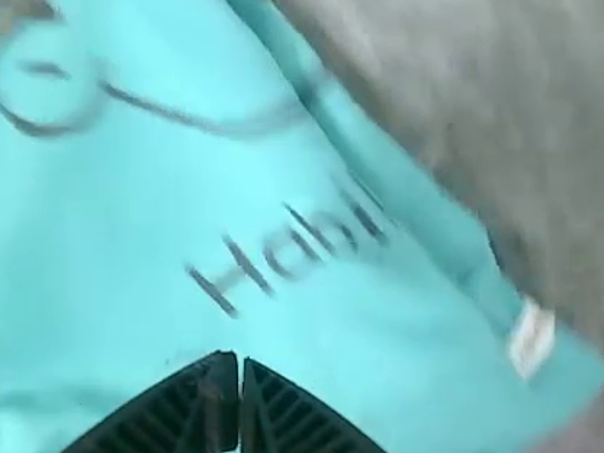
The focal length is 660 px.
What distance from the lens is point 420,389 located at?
0.193m

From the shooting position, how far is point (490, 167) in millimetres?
190

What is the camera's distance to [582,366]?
204mm

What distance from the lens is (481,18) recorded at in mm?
177

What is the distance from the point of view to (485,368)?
195 mm

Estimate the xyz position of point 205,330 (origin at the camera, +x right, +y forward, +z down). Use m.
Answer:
(-0.028, 0.188, 0.030)

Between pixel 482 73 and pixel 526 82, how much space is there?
1.2cm

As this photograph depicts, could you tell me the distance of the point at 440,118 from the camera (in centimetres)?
18.5

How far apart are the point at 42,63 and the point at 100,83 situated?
15mm

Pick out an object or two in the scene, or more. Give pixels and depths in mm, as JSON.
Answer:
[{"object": "teal shirt", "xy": [164, 206], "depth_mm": 178}]

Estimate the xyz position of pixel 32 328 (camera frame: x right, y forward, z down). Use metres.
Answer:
(-0.075, 0.178, 0.028)

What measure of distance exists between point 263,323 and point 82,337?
0.052 meters

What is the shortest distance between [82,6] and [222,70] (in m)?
0.038

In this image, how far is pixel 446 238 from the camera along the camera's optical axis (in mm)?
194

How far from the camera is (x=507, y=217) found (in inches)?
7.71
